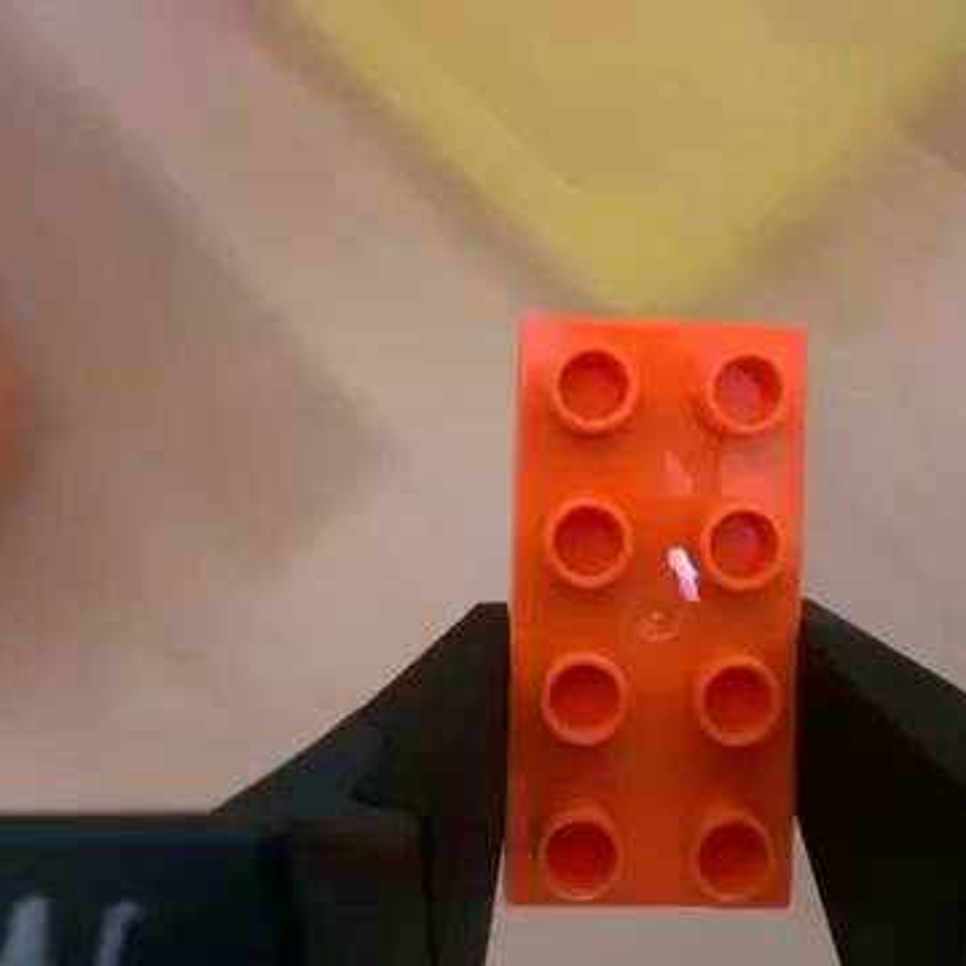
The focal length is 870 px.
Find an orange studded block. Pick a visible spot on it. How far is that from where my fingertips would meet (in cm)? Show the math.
Where the fingertips would meet: pixel (637, 636), depth ~ 10.9 cm
Orange studded block: pixel (653, 613), depth ~ 8.9 cm
Ahead = object depth - fingertip depth = 8.9 - 10.9 = -2.0 cm
Right of the fingertips ~ 0.0 cm
Down from the fingertips ~ -0.6 cm
Total distance = sqrt(ahead**2 + right**2 + down**2) = sqrt((-2.0)**2 + 0.0**2 + (-0.6)**2) = 2.1 cm
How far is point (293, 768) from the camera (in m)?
0.064
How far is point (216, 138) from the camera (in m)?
0.243
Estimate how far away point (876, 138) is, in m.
0.208
